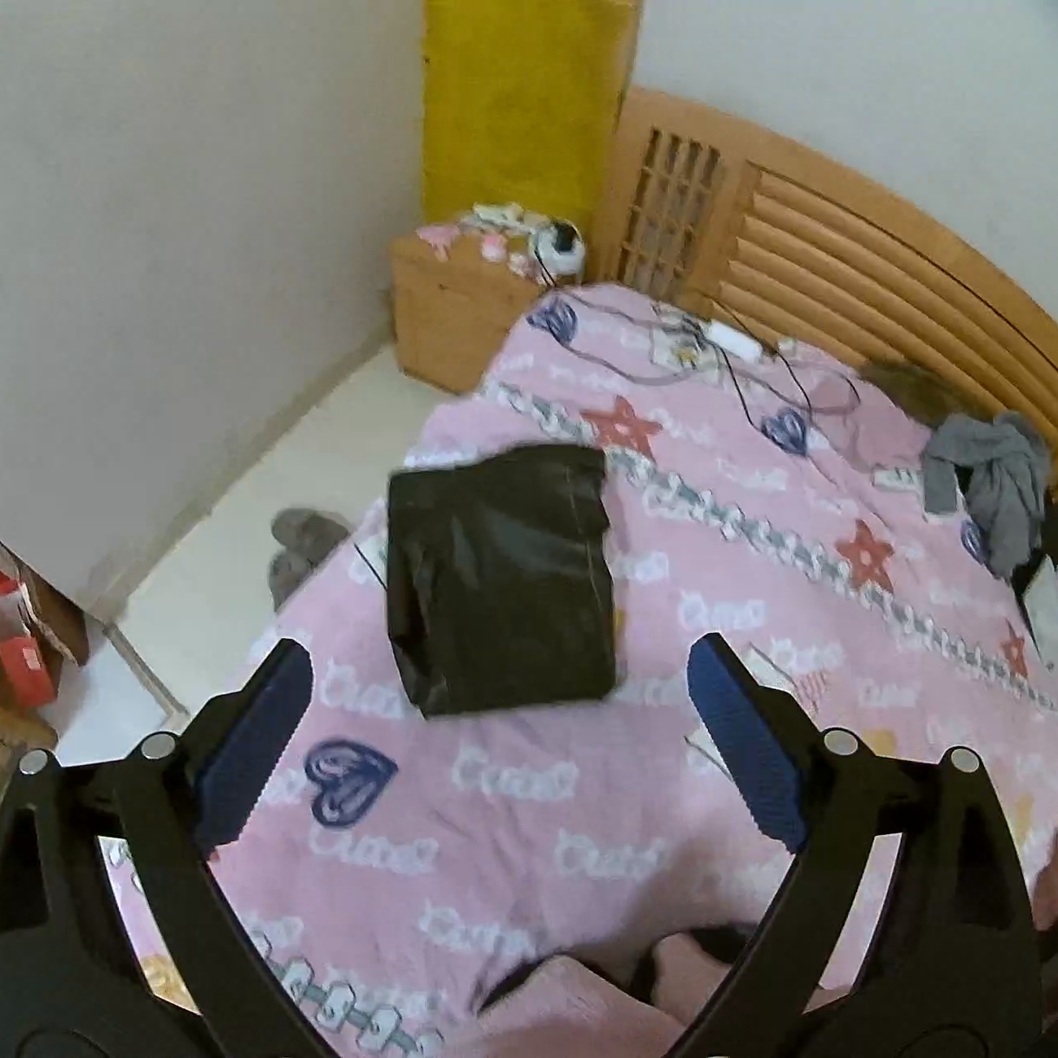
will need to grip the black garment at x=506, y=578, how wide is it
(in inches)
Close to 12.0 inches.
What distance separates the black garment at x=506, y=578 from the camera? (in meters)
Roughly 0.661 meters from the viewpoint.
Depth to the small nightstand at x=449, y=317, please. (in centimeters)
Roughly 125.0 centimeters.
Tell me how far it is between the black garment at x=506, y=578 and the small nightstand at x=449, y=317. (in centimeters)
That's roughly 85.6 centimeters.
